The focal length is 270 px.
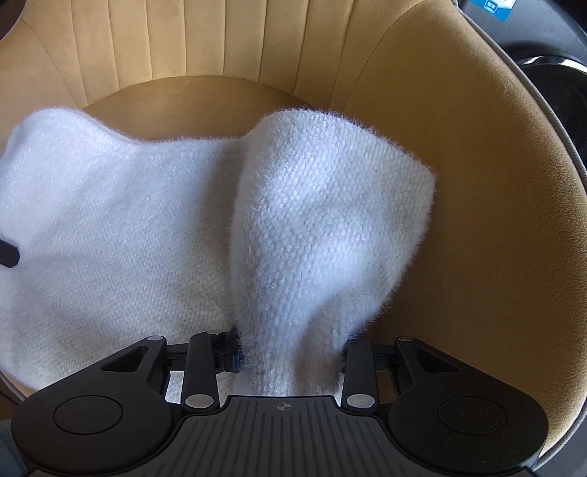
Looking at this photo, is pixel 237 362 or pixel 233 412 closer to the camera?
pixel 233 412

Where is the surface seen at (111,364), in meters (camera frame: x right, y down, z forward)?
(-0.051, 0.033, 0.068)

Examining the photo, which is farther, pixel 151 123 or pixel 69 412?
pixel 151 123

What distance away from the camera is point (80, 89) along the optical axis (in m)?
0.279

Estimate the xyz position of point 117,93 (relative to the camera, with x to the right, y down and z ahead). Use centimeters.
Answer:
(-23.6, -23.8, 29.7)

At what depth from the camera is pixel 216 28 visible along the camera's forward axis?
0.247 m

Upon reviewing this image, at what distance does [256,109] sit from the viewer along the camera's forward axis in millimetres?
287

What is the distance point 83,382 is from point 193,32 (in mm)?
377

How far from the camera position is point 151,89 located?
296 mm

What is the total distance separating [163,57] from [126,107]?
8.8 cm

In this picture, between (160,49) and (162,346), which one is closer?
(162,346)

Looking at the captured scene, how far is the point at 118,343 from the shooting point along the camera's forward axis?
0.448 feet

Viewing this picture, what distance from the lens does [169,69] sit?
297 mm

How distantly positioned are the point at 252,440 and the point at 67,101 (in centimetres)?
49.3

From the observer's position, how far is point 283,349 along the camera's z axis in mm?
87

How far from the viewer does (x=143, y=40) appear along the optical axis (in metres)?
0.245

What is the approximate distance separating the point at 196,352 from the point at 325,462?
0.180ft
